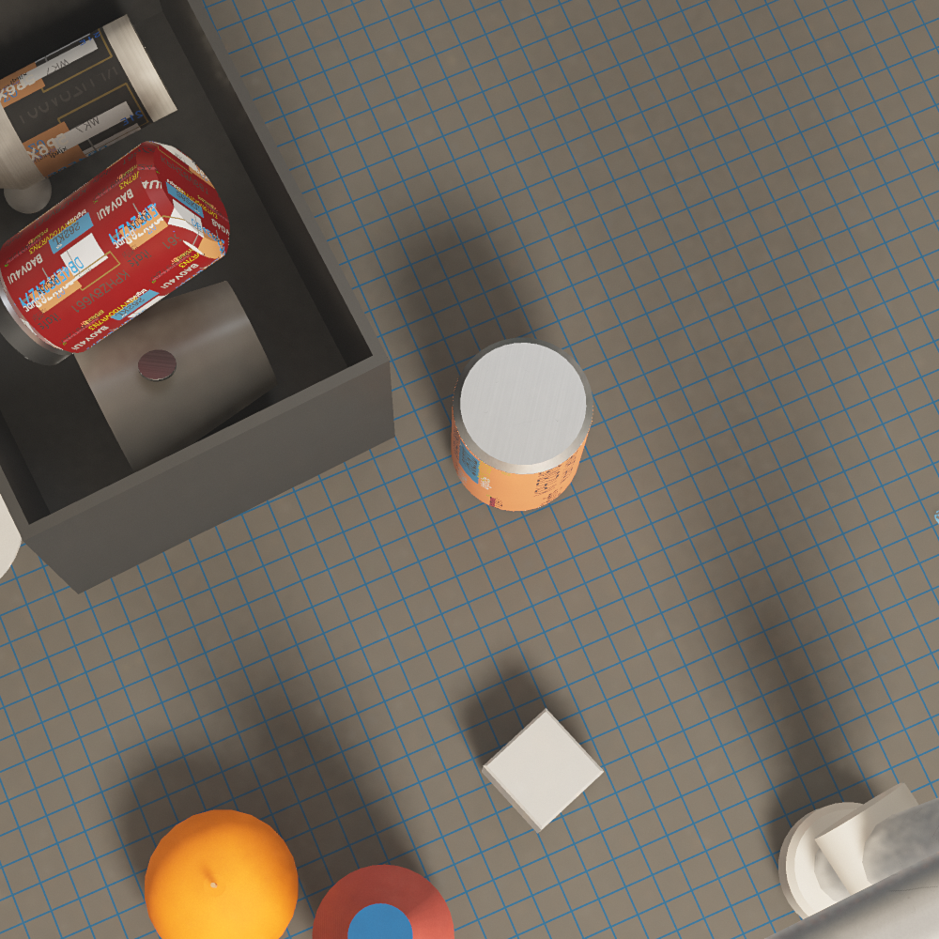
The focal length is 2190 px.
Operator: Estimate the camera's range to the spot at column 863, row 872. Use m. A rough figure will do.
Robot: 1.05
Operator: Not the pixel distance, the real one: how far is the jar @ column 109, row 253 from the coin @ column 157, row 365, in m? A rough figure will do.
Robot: 0.09
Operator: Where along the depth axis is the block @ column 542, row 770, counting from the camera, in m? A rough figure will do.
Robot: 1.17
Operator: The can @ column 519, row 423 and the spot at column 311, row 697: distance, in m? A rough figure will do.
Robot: 0.21
